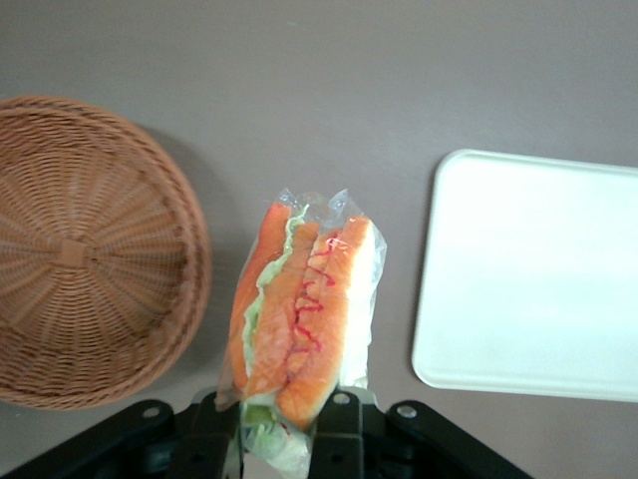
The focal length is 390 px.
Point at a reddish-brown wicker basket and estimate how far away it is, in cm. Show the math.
Pixel: (105, 246)
Endpoints: (105, 111), (105, 402)
Apparent span = 402 - 111 = 291 px
True span ≈ 27.4 cm
Depth = focal length * true span / apparent span = 390 * 27.4 / 291 = 36.7 cm
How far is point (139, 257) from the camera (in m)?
0.396
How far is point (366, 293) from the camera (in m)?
0.154
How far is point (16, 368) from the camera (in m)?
0.385
